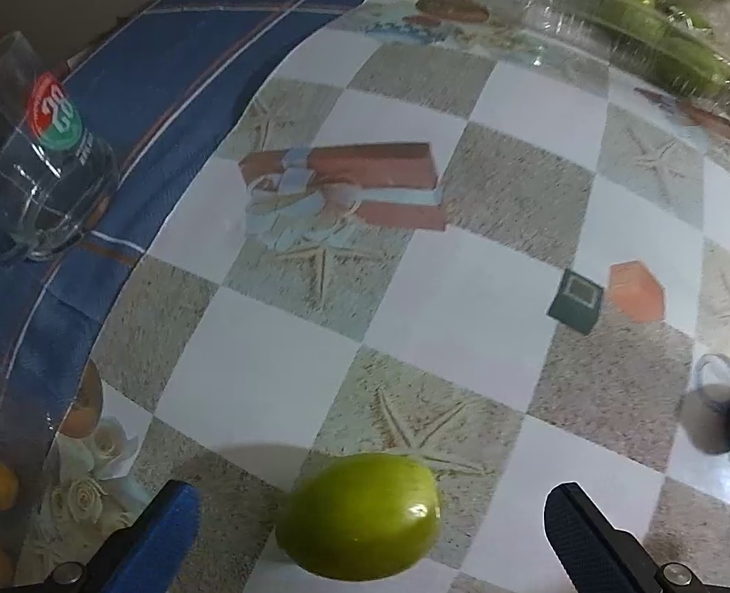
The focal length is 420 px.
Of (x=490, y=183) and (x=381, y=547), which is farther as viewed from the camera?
(x=490, y=183)

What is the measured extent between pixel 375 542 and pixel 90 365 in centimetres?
15.2

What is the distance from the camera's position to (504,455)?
13.6 centimetres

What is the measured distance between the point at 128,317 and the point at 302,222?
3.59 inches

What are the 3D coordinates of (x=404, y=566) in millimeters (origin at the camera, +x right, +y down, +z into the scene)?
(12, 77, 103)

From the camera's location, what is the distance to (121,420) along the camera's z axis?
153mm

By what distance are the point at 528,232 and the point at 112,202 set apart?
0.22 m

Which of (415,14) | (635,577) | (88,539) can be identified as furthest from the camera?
(415,14)

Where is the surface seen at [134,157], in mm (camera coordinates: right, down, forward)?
(-138, -89, 219)

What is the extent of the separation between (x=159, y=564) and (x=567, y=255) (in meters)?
0.18

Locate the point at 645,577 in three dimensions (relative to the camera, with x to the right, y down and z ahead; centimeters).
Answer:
(5.6, 5.3, 5.5)

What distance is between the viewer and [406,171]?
187mm

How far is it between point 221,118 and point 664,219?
24.2cm

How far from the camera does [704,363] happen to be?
0.14m

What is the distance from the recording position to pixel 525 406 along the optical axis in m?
0.14

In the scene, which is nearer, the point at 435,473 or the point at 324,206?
the point at 435,473

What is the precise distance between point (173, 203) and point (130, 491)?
0.455 ft

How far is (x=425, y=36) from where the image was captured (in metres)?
0.23

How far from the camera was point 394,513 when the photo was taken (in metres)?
0.10

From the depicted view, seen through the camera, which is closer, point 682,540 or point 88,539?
point 682,540

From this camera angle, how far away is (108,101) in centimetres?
25.5

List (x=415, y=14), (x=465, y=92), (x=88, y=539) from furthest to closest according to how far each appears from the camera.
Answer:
(x=415, y=14) → (x=465, y=92) → (x=88, y=539)

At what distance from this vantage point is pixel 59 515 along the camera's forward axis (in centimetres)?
13.7
